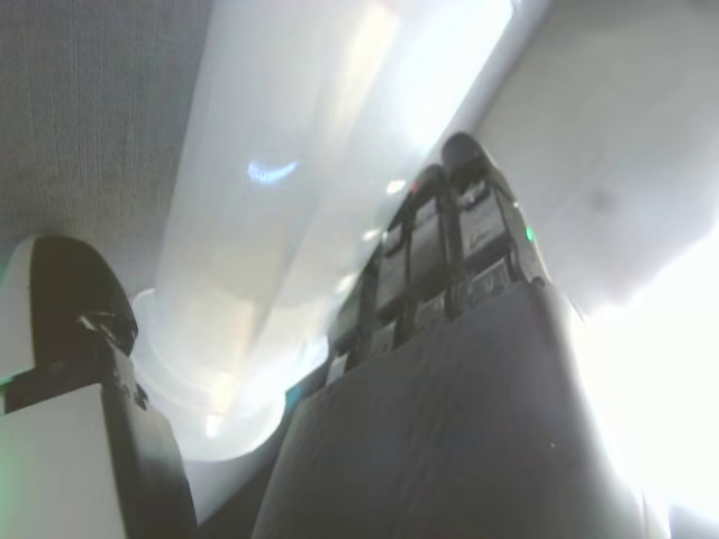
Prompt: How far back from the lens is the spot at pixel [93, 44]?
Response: ~8.5 cm

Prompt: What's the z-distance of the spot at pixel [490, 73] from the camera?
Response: ~33.7 cm

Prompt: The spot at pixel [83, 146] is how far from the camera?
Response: ~9.8 cm

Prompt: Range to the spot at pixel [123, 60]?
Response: ~9.2 cm

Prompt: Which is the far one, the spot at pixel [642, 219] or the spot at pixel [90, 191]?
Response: the spot at pixel [642, 219]

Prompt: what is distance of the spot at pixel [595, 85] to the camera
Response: ~35.1 cm

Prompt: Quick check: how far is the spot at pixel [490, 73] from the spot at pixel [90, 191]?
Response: ~34.0 cm

